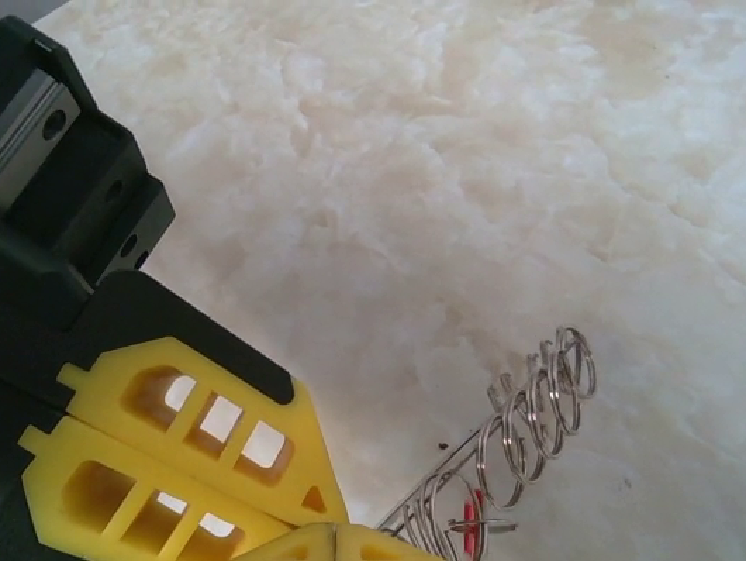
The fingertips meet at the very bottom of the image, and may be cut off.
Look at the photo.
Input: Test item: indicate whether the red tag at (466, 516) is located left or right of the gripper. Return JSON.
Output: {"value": "right"}
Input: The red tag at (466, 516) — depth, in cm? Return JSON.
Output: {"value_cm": 22.7}
